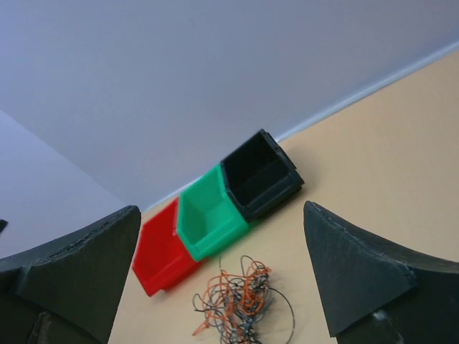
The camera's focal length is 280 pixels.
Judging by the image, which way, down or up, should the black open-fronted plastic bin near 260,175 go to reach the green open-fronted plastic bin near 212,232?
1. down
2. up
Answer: 1
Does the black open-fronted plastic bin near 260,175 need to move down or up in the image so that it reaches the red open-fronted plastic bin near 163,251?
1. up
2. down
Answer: 2
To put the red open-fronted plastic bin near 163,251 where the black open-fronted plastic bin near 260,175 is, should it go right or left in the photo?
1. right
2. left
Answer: 1
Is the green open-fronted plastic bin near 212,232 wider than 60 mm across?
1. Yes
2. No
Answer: 1
